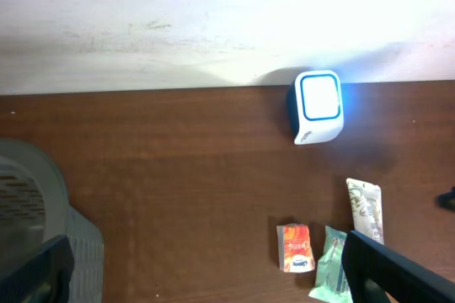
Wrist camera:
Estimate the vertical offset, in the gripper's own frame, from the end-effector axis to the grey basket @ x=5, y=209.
Down by 17.5 centimetres.
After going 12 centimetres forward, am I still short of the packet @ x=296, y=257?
Yes.
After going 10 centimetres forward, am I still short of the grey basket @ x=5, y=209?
Yes.
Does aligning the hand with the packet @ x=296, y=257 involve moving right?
Yes.
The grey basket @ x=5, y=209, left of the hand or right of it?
Left.
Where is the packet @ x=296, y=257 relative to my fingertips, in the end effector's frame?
Right by 14.5 centimetres, then down by 28.9 centimetres, then forward by 26.4 centimetres.
